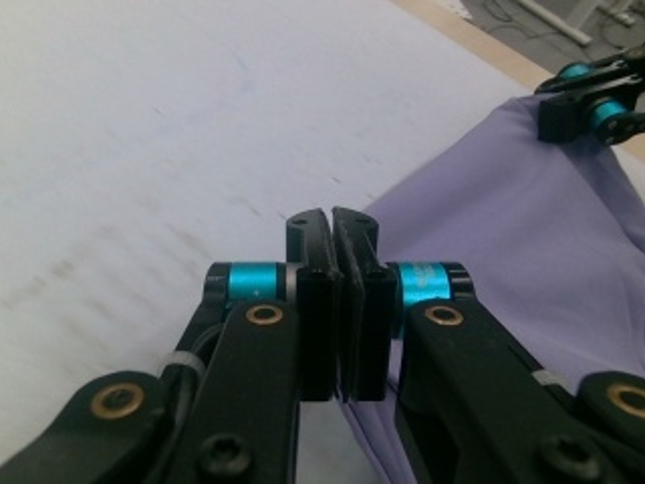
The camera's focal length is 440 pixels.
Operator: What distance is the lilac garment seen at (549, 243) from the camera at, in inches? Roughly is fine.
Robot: ~10 in
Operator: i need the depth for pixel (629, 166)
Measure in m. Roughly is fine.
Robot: ~0.35 m
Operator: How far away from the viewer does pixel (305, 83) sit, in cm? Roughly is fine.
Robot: ~28 cm
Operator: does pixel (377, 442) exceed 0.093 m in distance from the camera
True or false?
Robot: true
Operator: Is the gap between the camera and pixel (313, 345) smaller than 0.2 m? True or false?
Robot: true
